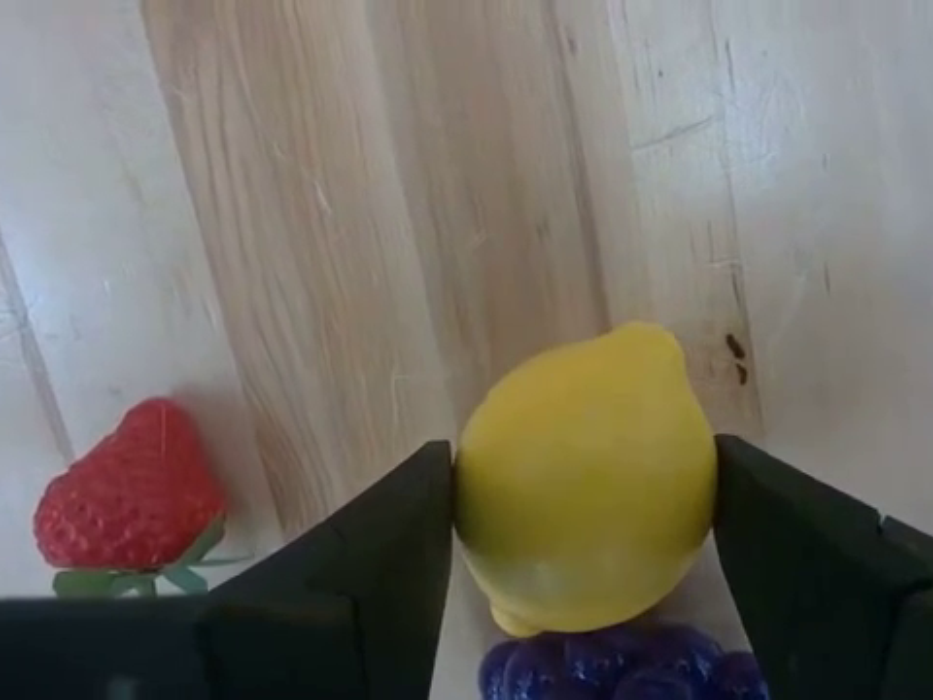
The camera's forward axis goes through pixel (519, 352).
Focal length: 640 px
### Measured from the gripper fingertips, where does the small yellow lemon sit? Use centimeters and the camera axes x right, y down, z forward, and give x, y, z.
(-0.1, -0.1, -1.8)

